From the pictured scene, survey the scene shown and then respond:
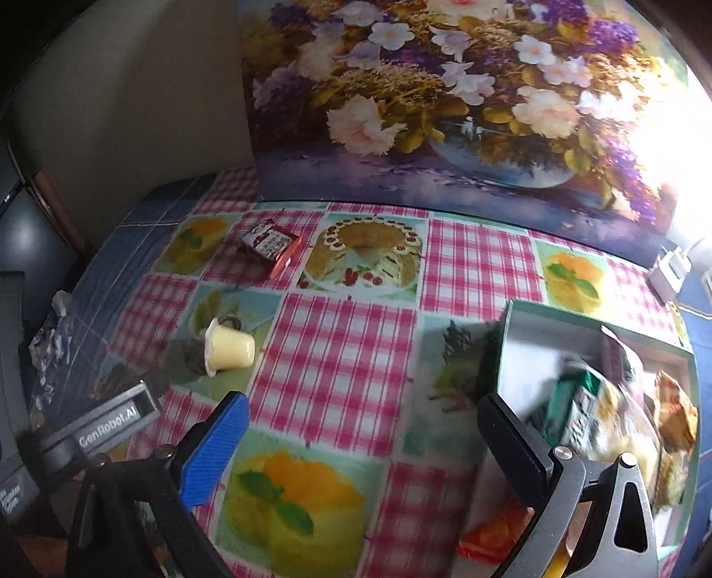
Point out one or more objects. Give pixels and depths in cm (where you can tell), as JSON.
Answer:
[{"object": "open box", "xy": [525, 351], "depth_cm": 19.6}, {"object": "pudding cup", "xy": [229, 349], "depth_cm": 19.5}, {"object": "green packet", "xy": [574, 405], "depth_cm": 11.9}, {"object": "brown packet", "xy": [272, 242], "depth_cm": 25.9}, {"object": "orange packet", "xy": [499, 534]}]

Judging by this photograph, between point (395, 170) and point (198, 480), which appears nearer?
point (198, 480)

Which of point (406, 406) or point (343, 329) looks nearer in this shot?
point (406, 406)

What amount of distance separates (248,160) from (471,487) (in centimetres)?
55.0

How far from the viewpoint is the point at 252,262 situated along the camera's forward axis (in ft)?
0.924

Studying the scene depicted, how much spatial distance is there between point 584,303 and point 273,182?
0.398 metres

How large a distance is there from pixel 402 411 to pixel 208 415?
16.2 cm

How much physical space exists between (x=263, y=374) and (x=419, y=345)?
13.1 cm

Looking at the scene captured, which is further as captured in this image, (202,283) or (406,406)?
(202,283)

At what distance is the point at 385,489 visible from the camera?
0.159 meters

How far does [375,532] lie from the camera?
0.468 ft

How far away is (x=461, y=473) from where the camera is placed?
0.159 m

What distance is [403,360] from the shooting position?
0.209 metres

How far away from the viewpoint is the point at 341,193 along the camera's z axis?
0.313m

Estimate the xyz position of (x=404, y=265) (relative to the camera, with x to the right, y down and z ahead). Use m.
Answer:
(0.042, -0.046, 0.257)

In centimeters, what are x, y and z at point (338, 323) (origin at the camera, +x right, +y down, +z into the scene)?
(-1.9, 0.8, 23.2)

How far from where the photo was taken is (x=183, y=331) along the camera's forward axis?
24.5 cm

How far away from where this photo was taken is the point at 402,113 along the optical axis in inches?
8.93
